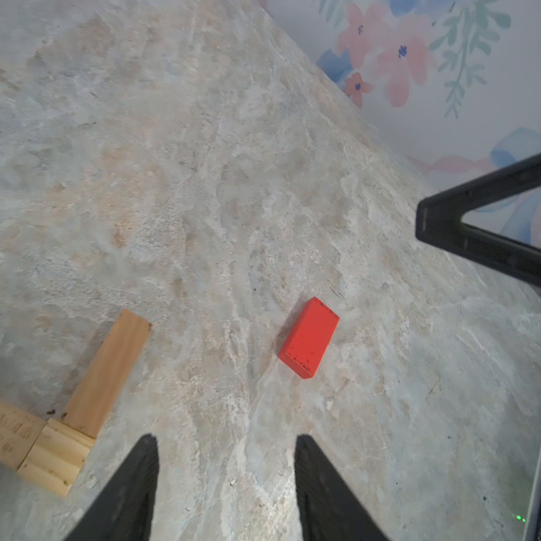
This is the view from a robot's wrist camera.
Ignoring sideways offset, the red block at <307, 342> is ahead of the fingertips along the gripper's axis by 14 cm.
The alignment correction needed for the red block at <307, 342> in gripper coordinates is 7 cm to the right and 7 cm down.
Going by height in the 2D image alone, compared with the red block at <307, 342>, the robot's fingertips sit lower.
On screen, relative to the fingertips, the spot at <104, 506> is lower.
